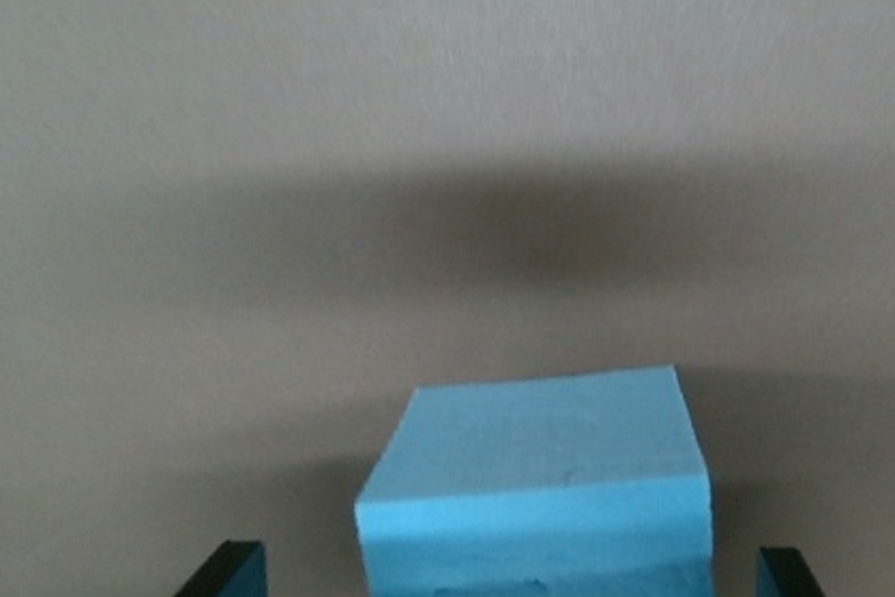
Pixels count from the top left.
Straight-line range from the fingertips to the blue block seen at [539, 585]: 3 cm.
